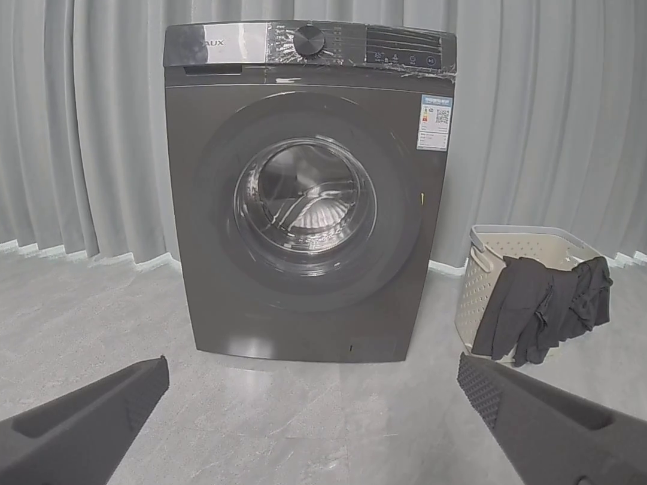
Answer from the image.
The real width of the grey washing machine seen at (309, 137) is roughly 58 cm.
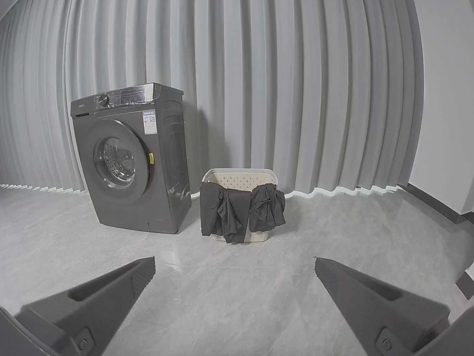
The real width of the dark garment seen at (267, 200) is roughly 16 cm.
